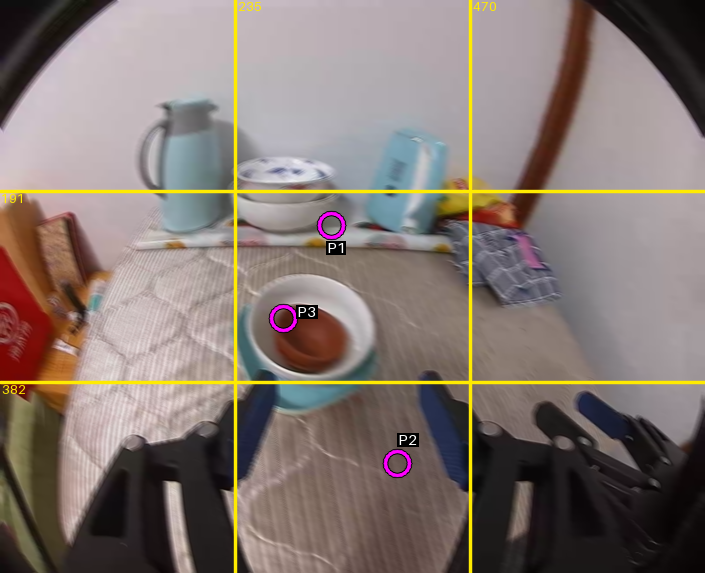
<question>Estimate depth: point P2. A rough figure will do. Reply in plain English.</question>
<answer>In camera coordinates, point P2 has a depth of 25 cm.</answer>
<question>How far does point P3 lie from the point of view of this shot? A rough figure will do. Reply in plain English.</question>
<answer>From where the picture was taken, point P3 is about 26 cm away.</answer>
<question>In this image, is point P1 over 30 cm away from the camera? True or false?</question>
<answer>True.</answer>
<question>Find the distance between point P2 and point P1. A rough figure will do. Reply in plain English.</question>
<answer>The distance from point P2 to point P1 is 43 cm.</answer>
